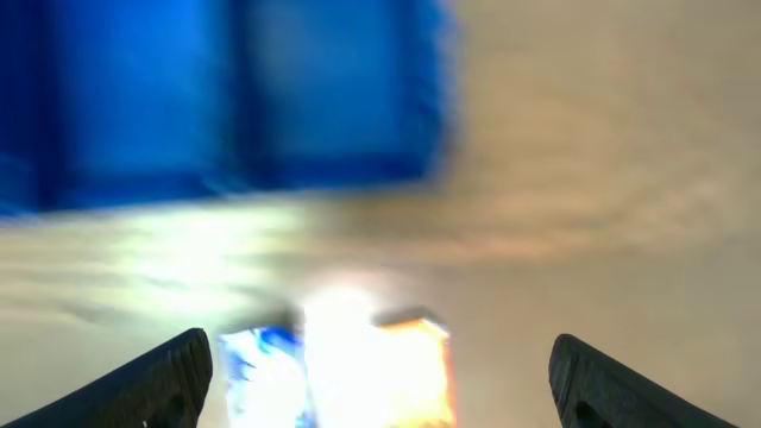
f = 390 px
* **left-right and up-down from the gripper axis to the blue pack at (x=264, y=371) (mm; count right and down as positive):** (-69, 113)
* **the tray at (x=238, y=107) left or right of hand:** left
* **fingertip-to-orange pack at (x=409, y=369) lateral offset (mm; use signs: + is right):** 20
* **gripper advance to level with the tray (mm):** 161
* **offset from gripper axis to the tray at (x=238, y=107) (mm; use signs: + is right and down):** (-85, -31)
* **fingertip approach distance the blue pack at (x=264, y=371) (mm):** 93
